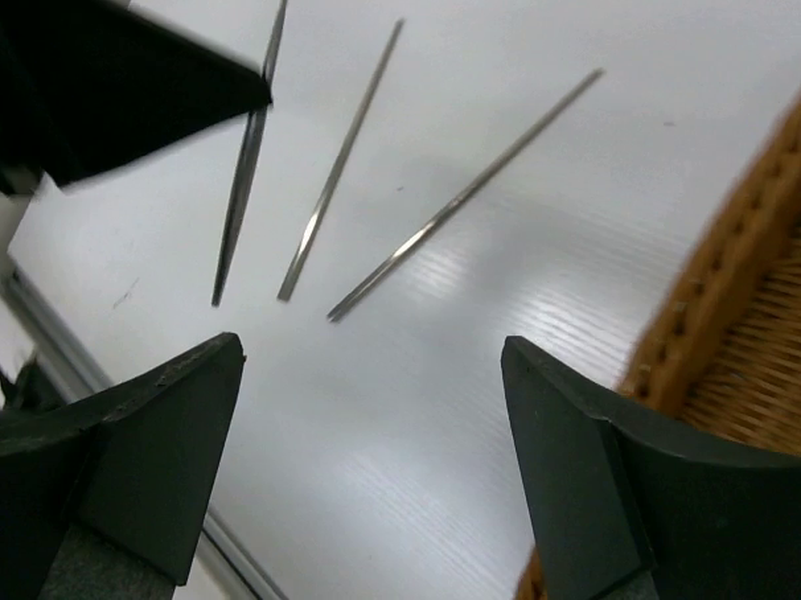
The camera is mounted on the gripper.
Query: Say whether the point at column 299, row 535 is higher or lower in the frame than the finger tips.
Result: lower
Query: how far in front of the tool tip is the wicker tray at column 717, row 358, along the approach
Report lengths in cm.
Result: 4.4cm
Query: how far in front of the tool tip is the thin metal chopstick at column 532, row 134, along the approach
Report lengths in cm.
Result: 19.3cm
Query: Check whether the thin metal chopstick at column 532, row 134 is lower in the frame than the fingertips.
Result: no
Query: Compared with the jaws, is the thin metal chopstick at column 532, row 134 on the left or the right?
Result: right
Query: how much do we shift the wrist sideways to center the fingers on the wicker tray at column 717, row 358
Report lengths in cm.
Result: 15.7cm to the right
